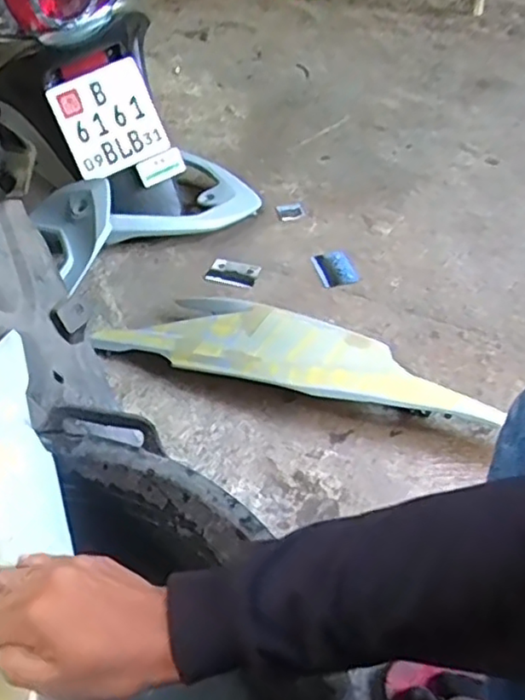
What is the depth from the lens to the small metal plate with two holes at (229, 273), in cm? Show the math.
Edges: (208, 269), (256, 279)
Actual size across the line of sight ~ 8.9 cm
Size in pixels = sqrt((256 - 208)**2 + (279 - 269)**2) = 49 px
Focal length ~ 640 px
Distance = focal length * actual size / size in pixels = 640 * 8.9 / 49 = 116.2 cm
